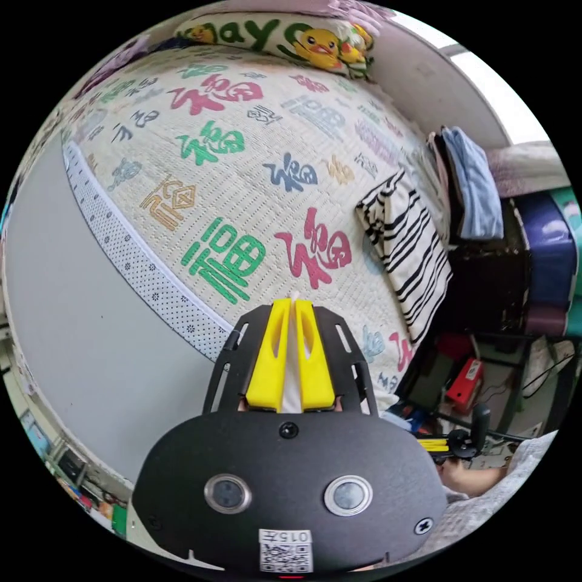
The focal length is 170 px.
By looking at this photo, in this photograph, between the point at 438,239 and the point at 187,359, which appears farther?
the point at 438,239

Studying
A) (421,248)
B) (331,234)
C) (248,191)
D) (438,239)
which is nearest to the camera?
(248,191)

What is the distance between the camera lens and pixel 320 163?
0.30 meters

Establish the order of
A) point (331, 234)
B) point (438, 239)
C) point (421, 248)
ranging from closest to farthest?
point (331, 234) < point (421, 248) < point (438, 239)

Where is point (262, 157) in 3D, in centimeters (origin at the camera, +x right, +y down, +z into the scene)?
(-5.9, -26.0, 25.5)

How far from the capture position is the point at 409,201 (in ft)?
1.21

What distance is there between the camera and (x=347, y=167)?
1.048ft

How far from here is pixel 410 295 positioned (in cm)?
37.8

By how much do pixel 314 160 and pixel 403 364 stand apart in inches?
22.17

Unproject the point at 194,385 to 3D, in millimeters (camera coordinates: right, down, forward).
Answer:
(-156, 142, 219)

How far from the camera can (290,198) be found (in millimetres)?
276

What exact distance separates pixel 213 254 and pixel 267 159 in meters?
0.21

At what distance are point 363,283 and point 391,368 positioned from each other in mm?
251

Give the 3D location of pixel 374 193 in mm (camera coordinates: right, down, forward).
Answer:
(189, -236, 324)

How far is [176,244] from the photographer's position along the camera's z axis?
0.22 m

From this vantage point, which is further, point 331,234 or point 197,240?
point 331,234

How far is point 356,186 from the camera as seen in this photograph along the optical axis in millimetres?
325

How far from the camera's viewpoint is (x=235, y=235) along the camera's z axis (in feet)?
0.82

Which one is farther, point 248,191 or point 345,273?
point 345,273

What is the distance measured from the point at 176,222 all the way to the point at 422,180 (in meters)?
0.76

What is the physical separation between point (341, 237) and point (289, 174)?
6.25 inches

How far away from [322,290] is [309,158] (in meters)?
0.28

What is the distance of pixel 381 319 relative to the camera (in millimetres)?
359
